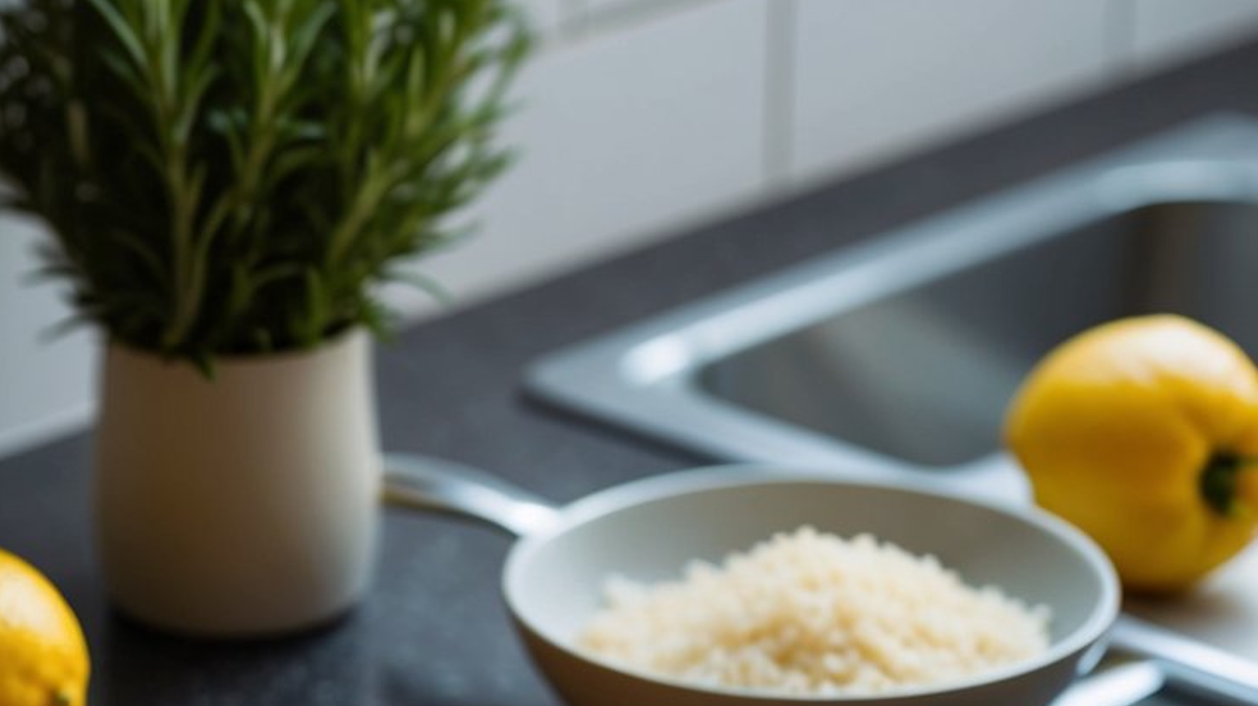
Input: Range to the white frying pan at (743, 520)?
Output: 119.5 cm
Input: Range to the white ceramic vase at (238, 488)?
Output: 117.8 cm
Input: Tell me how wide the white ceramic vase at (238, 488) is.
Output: 10.5 cm
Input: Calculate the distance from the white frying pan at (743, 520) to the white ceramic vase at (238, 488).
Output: 15.1 cm
